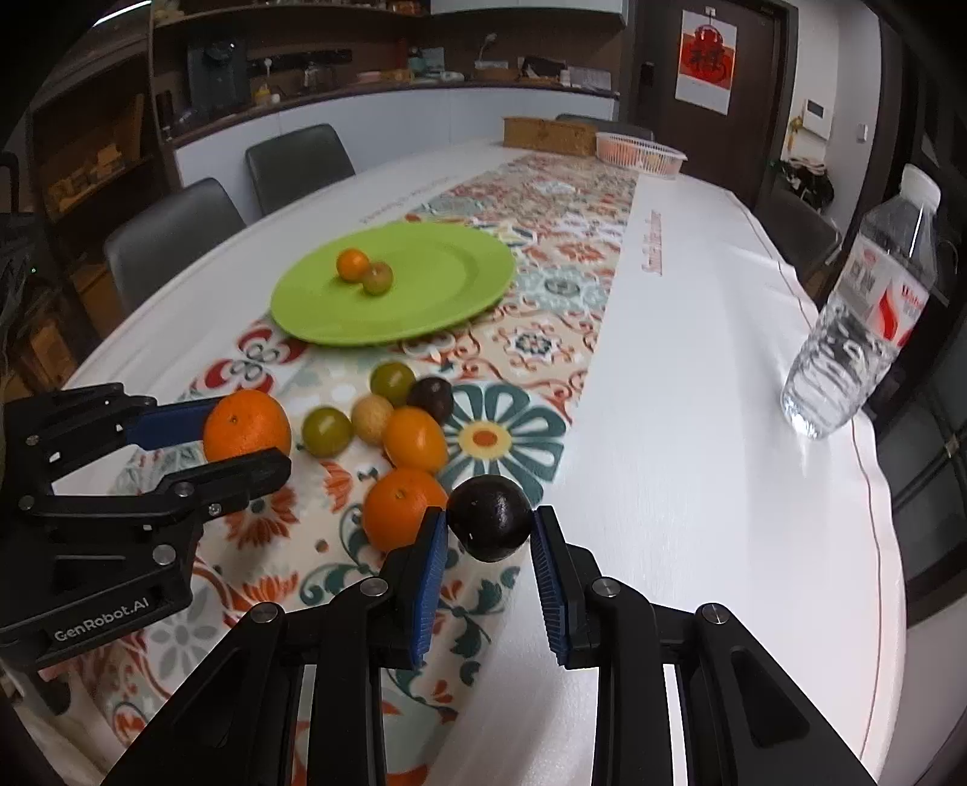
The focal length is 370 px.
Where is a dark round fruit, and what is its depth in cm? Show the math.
Location: (488, 511)
Opposite edges: (465, 481), (516, 550)
Span in pixels = √((516 − 465)² + (550 − 481)²) = 86 px
Physical span ≈ 2.7 cm
Depth = focal length × physical span / span in pixels = 370 × 2.7 / 86 = 11.6 cm
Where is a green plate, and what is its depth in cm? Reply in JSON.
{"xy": [451, 271], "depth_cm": 31.7}
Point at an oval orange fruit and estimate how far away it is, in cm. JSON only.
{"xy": [397, 500], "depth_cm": 14.5}
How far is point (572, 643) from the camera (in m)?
0.063
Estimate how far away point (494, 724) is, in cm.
11.2
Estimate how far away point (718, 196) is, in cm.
70.6
